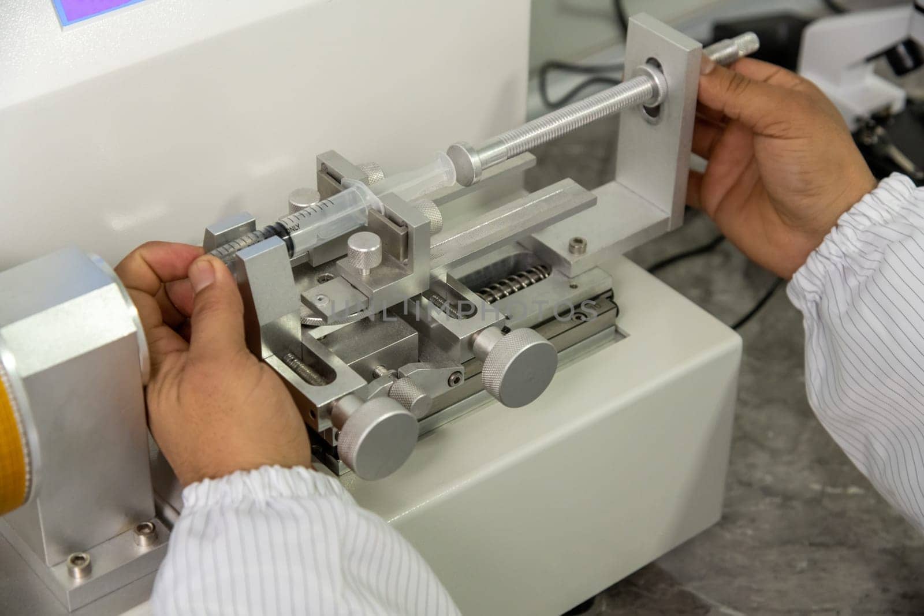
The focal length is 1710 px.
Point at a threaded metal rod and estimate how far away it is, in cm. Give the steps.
Location: (582, 112)
Edge pixels: (455, 165), (757, 38)
Apparent size = sqrt((757 - 455)^2 + (165 - 38)^2) = 328 px
True size ≈ 18.6 cm
Distance = focal length * true size / apparent size = 1710 * 18.6 / 328 = 97.0 cm
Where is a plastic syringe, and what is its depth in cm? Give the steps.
Location: (343, 209)
Edge pixels: (219, 258), (454, 167)
Apparent size = sqrt((454 - 219)^2 + (258 - 167)^2) = 252 px
True size ≈ 13.5 cm
Distance = focal length * true size / apparent size = 1710 * 13.5 / 252 = 91.6 cm
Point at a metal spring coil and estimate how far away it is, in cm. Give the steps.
Location: (515, 283)
Edge pixels: (480, 297), (551, 268)
Apparent size = sqrt((551 - 480)^2 + (297 - 268)^2) = 77 px
True size ≈ 4.5 cm
Distance = focal length * true size / apparent size = 1710 * 4.5 / 77 = 99.9 cm
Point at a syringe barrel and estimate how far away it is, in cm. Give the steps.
Location: (325, 220)
Edge pixels: (289, 238), (367, 200)
Apparent size = sqrt((367 - 289)^2 + (238 - 200)^2) = 87 px
True size ≈ 4.6 cm
Distance = focal length * true size / apparent size = 1710 * 4.6 / 87 = 90.4 cm
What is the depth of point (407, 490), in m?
0.92
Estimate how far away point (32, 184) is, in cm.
88.8
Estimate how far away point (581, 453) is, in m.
0.97
